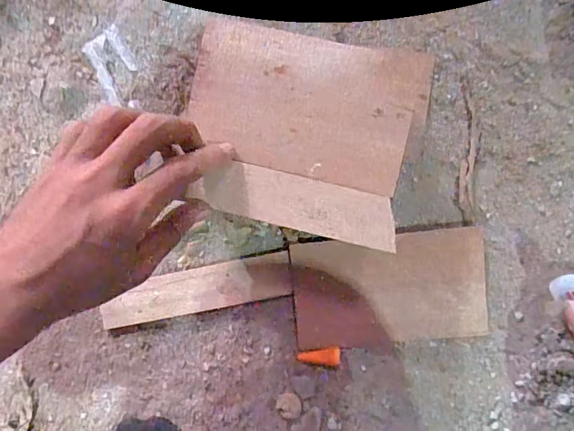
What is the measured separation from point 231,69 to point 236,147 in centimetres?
5.2

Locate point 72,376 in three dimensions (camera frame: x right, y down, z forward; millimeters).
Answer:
(-183, 137, 399)

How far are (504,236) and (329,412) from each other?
20.2cm

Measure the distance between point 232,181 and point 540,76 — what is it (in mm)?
268

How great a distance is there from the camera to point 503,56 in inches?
15.03

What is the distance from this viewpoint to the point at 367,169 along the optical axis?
303 mm

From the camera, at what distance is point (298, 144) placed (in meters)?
0.309

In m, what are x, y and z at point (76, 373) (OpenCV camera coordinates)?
(-0.180, 0.134, 0.399)

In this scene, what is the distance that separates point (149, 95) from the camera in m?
0.403

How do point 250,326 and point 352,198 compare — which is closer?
point 352,198

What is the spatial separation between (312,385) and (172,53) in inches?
11.95

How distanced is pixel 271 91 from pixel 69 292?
0.173 meters

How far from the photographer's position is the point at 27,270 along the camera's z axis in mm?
235

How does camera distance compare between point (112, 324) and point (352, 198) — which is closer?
point (352, 198)

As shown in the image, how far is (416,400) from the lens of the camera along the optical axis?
38.4 cm

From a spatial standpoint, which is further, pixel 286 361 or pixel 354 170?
pixel 286 361

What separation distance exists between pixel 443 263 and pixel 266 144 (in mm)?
179

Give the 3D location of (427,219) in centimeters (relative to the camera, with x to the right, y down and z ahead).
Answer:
(11.5, 0.3, 38.6)

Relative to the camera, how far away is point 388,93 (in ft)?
0.993

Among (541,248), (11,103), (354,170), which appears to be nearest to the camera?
(354,170)

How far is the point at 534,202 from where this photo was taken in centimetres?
37.9

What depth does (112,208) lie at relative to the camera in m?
0.240

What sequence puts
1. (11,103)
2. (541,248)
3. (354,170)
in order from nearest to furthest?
1. (354,170)
2. (541,248)
3. (11,103)
